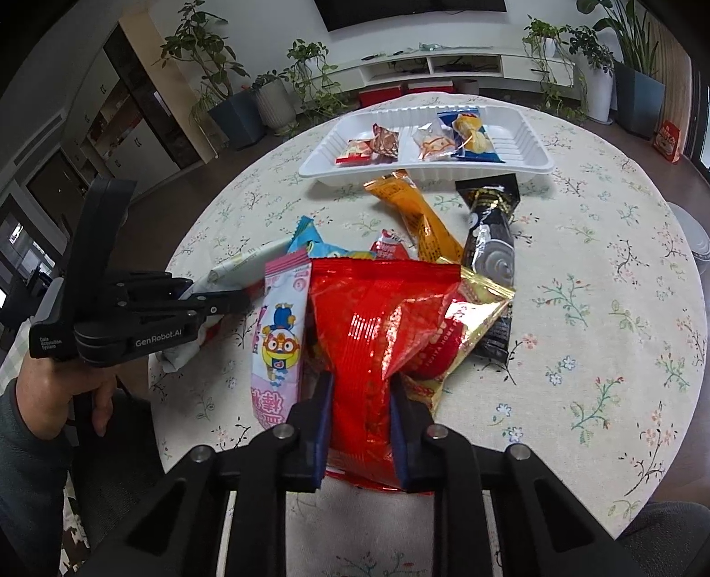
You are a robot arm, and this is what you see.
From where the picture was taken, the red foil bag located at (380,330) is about one hundred ten millimetres away.
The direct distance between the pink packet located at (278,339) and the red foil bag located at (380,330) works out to fifty-eight millimetres.
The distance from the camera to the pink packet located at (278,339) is one hundred thirty-eight millimetres.
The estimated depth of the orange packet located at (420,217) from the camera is two hundred three millimetres.
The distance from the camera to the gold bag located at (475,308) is one hundred thirty millimetres.
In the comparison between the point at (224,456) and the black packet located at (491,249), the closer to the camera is the point at (224,456).
